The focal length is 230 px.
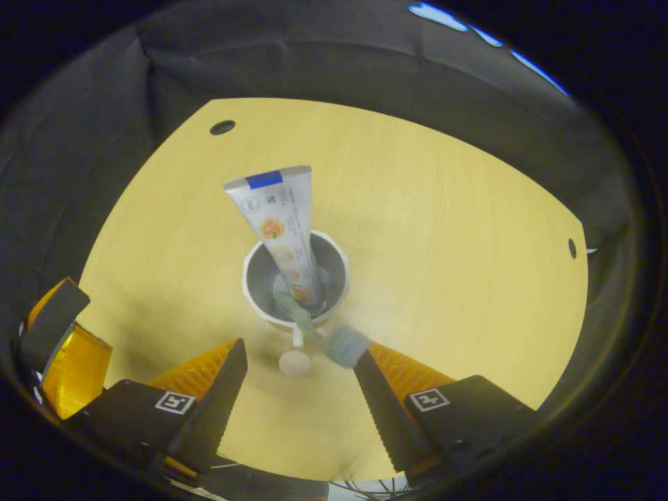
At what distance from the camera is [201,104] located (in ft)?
1.49

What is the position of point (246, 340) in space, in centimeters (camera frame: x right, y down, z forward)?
(-9.8, 11.9, 22.4)

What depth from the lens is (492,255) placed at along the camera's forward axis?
278 mm

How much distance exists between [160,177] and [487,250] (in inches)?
22.31

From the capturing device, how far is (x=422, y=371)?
9.9 centimetres

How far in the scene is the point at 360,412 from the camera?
20.0 cm

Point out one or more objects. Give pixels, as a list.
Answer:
- toothbrush (316, 334)
- cup (258, 281)

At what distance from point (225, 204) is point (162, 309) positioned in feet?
0.63

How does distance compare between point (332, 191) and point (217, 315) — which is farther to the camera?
point (332, 191)

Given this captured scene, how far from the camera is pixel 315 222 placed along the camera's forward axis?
10.94 inches

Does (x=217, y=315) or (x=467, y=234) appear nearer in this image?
(x=217, y=315)

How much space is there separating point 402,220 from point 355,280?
11.1 cm

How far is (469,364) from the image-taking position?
22.2 centimetres

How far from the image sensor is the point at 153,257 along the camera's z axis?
0.808ft

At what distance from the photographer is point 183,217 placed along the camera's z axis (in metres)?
0.27

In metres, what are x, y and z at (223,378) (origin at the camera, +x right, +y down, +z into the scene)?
(-0.057, 0.079, 0.090)

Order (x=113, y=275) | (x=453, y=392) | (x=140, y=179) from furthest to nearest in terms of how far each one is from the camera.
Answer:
(x=140, y=179), (x=113, y=275), (x=453, y=392)

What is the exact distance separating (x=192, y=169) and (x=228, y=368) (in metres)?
0.36
